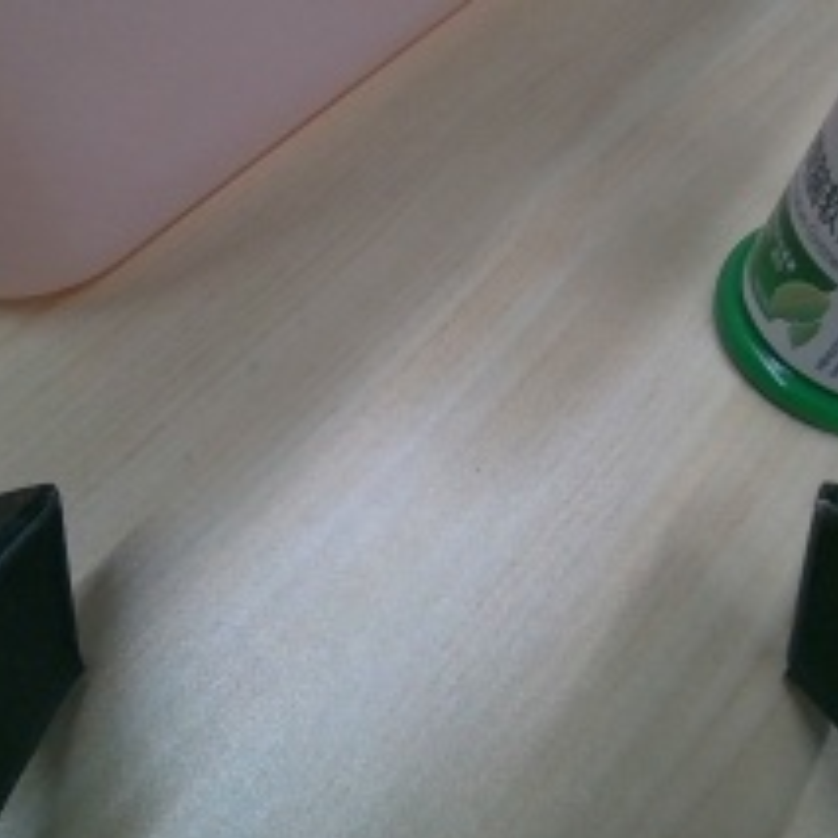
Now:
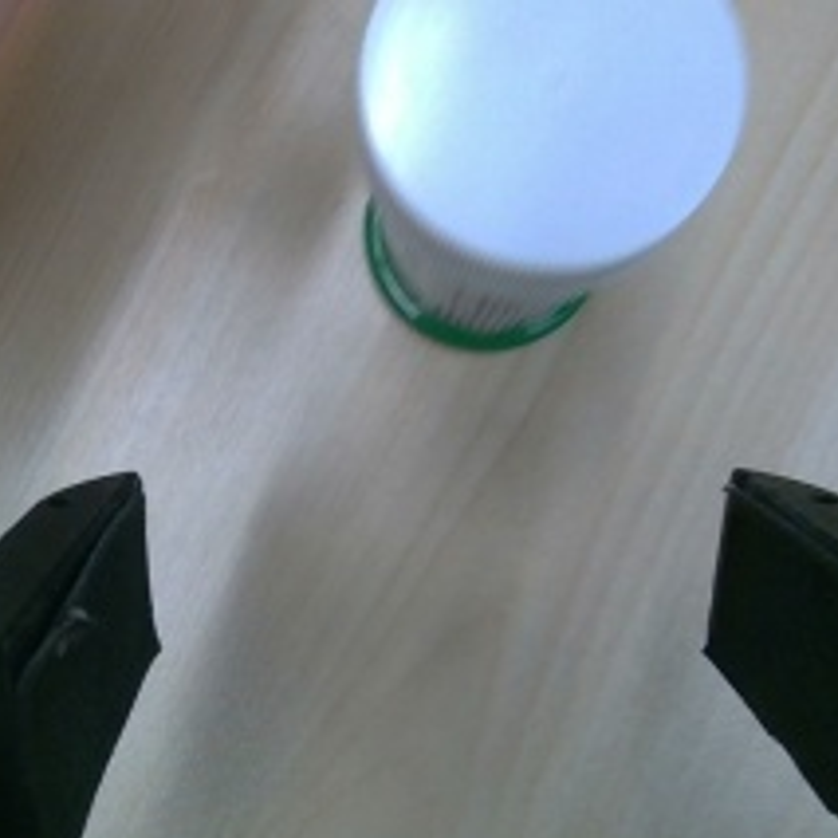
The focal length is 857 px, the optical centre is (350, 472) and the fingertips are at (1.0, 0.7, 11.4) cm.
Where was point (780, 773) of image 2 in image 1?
out of view
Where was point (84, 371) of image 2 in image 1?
[367, 368]
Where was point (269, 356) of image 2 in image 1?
[592, 394]
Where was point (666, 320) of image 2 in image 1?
out of view
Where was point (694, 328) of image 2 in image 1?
out of view
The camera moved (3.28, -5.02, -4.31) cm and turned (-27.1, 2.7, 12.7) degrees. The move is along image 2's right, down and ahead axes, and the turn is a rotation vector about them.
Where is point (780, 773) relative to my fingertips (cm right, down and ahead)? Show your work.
Match in image 1: out of view, so can't triangulate
Estimated depth ≈ 14.3 cm
Right of the camera = (x − centre x) × depth / focal length = (780 − 350) × 14.3 / 857 = 7.2 cm
Down from the camera = (y − centre y) × depth / focal length = (773 − 472) × 14.3 / 857 = 5.0 cm
Offset = (right, down, depth) − fingertips = (7.2, 5.0, 14.3) − (1.0, 0.7, 11.4) = (6.2, 4.3, 2.9) cm
Between the fingers? no
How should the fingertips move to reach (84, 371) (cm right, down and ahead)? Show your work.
Match in image 1: (367, 368)
Lens distortion: small
With the camera's turn undone = (367, 368) rotated by (27.1, -2.7, -12.7) degrees = (246, -99)
Disparity in y = -99 − 371 = -470 px
Pixels from centre = -99 − 472 = -571 px
Depth = (focal length × move down − pixels from centre × move ahead) / disparity = (857 × (-5.02) − (-571) × (-4.31)) / (-470) = (-4302.14 − 2461.01) / (-470) = -6763.15 / (-470) = 14.4 cm
Right of the camera = (x − centre x) × depth / focal length = (84 − 350) × 14.4 / 857 = -4.5 cm
Down from the camera = (y − centre y) × depth / focal length = (371 − 472) × 14.4 / 857 = -1.7 cm
Offset = (right, down, depth) − fingertips = (-4.5, -1.7, 14.4) − (1.0, 0.7, 11.4) = (-5.5, -2.4, 3.0) cm
Between the fingers? no
